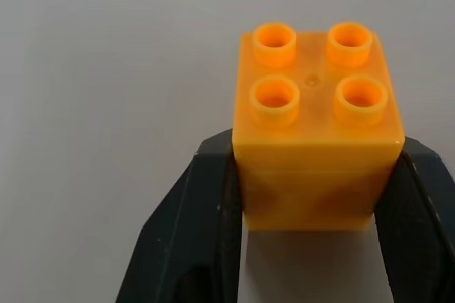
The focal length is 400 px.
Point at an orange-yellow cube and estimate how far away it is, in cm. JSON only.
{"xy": [318, 137], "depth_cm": 7.2}
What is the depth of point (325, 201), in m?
0.085
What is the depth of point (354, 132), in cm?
7.2
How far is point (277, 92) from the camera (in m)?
0.077
